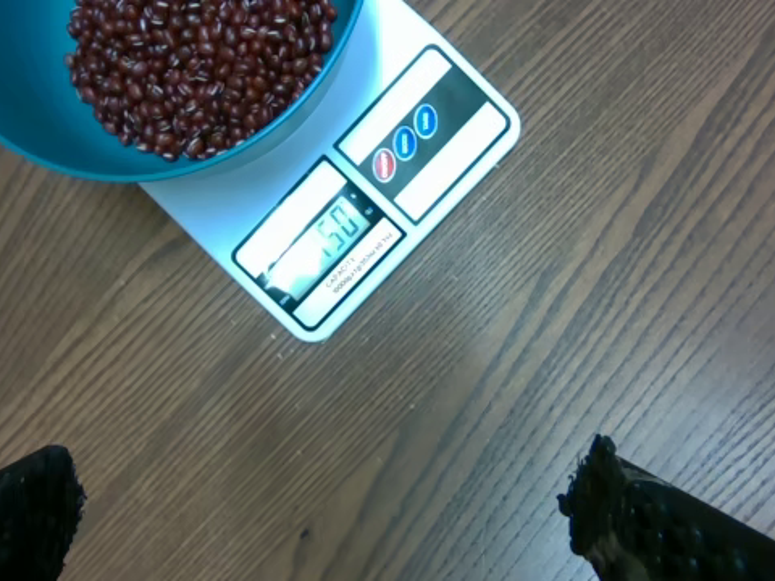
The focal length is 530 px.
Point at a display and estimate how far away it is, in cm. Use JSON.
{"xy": [339, 226], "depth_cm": 25.4}
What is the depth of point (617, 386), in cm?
25.7
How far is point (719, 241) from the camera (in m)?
0.253
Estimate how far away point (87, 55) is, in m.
0.234
